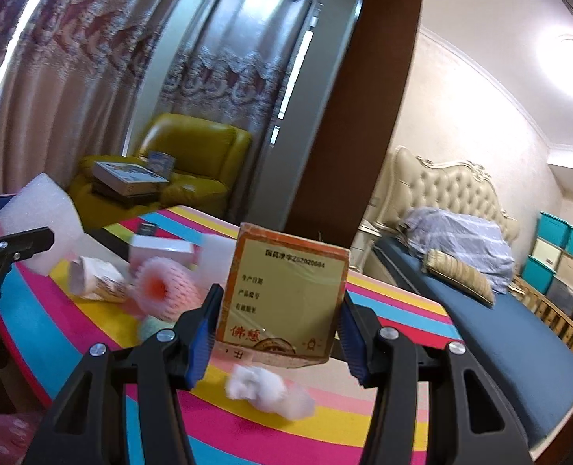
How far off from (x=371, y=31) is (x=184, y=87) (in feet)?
5.42

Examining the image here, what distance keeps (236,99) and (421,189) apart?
172.0cm

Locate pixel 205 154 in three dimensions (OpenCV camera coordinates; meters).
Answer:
(-0.548, -0.533, 1.526)

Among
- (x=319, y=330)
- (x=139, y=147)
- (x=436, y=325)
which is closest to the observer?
(x=319, y=330)

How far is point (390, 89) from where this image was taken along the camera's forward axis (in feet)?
2.37

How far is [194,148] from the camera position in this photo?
1517 millimetres

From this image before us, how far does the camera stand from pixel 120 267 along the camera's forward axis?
12.24 inches

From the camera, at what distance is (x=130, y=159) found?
1353mm

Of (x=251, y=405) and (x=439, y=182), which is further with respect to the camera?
(x=439, y=182)

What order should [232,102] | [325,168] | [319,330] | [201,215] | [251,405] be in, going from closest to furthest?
[319,330], [251,405], [201,215], [325,168], [232,102]

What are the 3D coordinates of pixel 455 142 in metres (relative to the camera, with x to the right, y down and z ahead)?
(1.619, -0.842, 1.780)

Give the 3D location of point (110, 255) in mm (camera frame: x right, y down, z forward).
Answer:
(-291, 40, 324)

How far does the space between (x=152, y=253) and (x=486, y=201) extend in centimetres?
270.0

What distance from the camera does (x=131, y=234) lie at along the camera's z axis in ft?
1.36

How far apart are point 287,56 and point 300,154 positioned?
849 mm

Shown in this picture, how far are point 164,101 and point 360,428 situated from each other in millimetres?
2272

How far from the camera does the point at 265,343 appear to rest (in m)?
0.09

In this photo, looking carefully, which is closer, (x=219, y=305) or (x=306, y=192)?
(x=219, y=305)

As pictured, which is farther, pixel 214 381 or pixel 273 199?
pixel 273 199

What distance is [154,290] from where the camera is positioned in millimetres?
232

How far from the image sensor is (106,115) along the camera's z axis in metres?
1.15

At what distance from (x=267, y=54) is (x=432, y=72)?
156.3 cm

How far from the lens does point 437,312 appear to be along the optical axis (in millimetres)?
516
